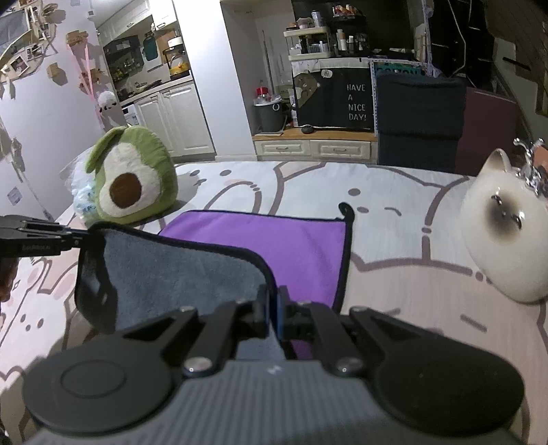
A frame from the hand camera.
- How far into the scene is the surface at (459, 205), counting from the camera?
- 316 mm
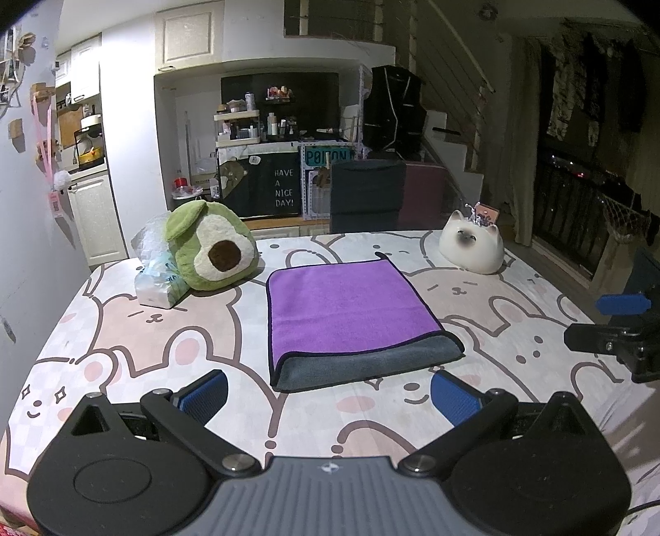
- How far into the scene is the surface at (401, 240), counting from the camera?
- 834 mm
